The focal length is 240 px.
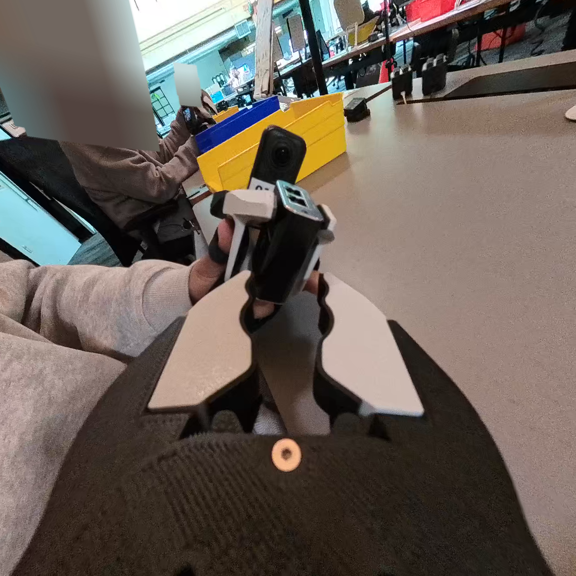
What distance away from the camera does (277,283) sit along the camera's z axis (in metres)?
0.128

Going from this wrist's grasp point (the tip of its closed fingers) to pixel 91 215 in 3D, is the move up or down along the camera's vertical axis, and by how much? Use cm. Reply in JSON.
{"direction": "up", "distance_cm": 27.9}

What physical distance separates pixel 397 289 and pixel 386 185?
0.215m

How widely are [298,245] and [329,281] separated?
23mm

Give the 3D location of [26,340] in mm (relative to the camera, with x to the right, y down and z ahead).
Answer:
(-224, 45, 207)

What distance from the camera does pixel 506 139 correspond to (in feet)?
1.084

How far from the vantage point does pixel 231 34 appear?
4797mm

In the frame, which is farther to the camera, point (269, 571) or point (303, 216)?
point (303, 216)

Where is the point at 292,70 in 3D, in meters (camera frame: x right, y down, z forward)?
(0.060, -3.011, 3.352)

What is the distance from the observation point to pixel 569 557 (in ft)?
0.334

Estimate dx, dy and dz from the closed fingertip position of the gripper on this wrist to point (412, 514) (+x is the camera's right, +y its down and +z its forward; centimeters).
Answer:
(2.2, 4.7, -10.3)

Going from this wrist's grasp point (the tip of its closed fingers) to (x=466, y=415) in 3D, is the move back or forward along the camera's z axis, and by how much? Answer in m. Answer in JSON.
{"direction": "back", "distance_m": 0.083}

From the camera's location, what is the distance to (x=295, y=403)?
19.1cm

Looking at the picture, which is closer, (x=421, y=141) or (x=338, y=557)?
(x=338, y=557)

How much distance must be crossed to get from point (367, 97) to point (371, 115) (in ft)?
0.687

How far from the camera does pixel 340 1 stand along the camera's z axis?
2.048 meters

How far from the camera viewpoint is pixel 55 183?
0.898 meters

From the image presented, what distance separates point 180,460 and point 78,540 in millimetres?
17

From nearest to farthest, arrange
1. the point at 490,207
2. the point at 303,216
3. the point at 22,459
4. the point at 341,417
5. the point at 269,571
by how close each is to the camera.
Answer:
the point at 269,571 → the point at 341,417 → the point at 303,216 → the point at 22,459 → the point at 490,207

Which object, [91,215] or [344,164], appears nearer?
[344,164]

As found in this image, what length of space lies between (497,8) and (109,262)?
4.184 m

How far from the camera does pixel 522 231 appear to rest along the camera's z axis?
22.1 cm

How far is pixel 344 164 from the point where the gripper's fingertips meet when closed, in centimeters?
43.2

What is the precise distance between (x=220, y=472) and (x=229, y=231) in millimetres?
135

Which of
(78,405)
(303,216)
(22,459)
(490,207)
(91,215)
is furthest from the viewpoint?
(91,215)

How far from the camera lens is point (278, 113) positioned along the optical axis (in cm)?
59.9

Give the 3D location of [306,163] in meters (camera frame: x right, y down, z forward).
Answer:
(0.038, -0.254, 0.493)
